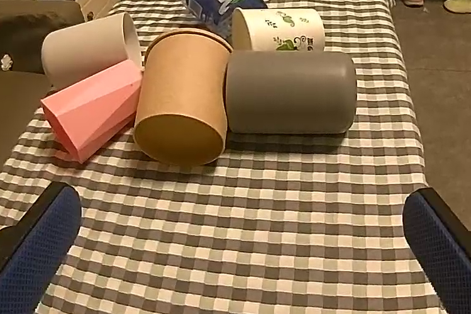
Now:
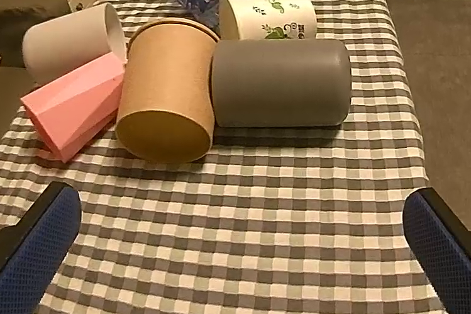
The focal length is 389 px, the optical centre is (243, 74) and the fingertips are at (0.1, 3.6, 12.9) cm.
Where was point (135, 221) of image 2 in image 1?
[149, 220]
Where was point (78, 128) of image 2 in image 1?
[96, 130]
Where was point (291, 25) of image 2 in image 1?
[301, 38]
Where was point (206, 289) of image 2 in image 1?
[216, 284]
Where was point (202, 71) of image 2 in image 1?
[217, 79]
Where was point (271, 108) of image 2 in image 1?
[280, 115]
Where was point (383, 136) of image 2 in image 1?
[385, 144]
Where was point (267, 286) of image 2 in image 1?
[274, 281]
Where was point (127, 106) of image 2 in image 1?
[145, 110]
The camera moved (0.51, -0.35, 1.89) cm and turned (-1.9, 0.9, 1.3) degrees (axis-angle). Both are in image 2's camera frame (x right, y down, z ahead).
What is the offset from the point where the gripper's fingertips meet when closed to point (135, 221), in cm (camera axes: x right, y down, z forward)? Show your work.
Match in image 1: (149, 220)
Lens distortion: too large to triangulate
Depth by eye: about 26.7 cm
Right of the camera: about -8.1 cm
Down from the camera: about 10.9 cm
Offset = (right, down, depth) - fingertips = (-8.1, 10.9, 26.7) - (0.1, 3.6, 12.9) = (-8.2, 7.3, 13.8) cm
If I closed now, would that point be between the fingertips? no
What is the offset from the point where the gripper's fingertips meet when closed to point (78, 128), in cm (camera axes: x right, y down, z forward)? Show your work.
Match in image 1: (96, 130)
Lens distortion: too large to triangulate
Depth by eye: about 30.3 cm
Right of the camera: about -13.9 cm
Down from the camera: about 4.5 cm
Offset = (right, down, depth) - fingertips = (-13.9, 4.5, 30.3) - (0.1, 3.6, 12.9) = (-14.0, 0.9, 17.4) cm
If I closed now, would that point be between the fingertips? no
